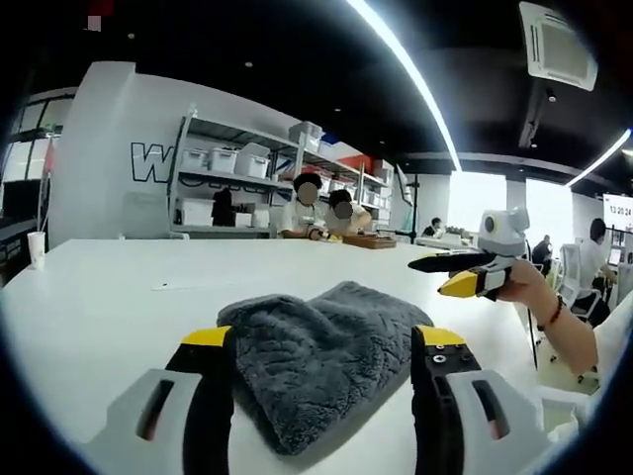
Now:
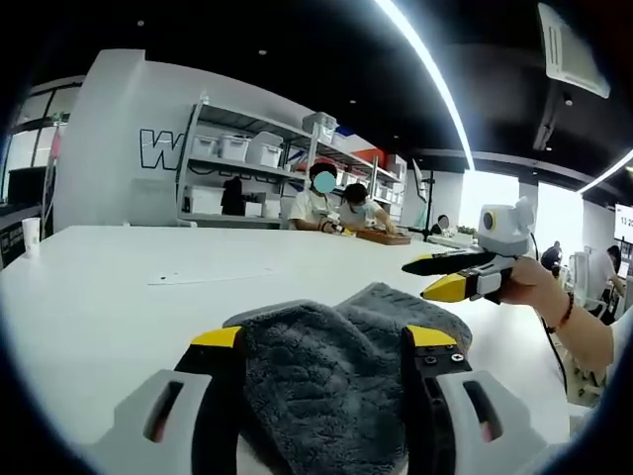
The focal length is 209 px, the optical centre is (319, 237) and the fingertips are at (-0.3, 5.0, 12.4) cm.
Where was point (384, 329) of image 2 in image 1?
[345, 315]
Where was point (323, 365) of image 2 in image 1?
[293, 340]
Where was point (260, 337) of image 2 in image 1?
[246, 321]
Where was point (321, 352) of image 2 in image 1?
[292, 331]
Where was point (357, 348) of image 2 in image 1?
[322, 330]
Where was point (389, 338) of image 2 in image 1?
[349, 322]
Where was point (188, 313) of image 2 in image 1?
[185, 312]
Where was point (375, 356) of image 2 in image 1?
[335, 335]
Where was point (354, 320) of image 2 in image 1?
[323, 310]
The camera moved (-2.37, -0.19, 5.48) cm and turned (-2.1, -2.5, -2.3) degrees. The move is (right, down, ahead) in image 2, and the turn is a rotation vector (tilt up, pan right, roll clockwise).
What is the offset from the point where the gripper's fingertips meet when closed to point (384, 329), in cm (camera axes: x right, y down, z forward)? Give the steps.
In image 1: (345, 315)
Lens distortion: too large to triangulate
Depth by eye ~ 17.4 cm
Right of the camera ~ 6.0 cm
Down from the camera ~ 8.5 cm
Offset = (right, down, depth) - fingertips = (6.0, 8.5, 17.4) - (-0.3, 5.0, 12.4) = (6.3, 3.5, 5.0) cm
Between the fingers? no
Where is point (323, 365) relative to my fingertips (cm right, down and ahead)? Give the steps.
In image 1: (293, 340)
Lens distortion: too large to triangulate
Depth by eye ~ 13.0 cm
Right of the camera ~ 0.3 cm
Down from the camera ~ 9.2 cm
Offset = (right, down, depth) - fingertips = (0.3, 9.2, 13.0) - (-0.3, 5.0, 12.4) = (0.6, 4.2, 0.6) cm
Between the fingers? no
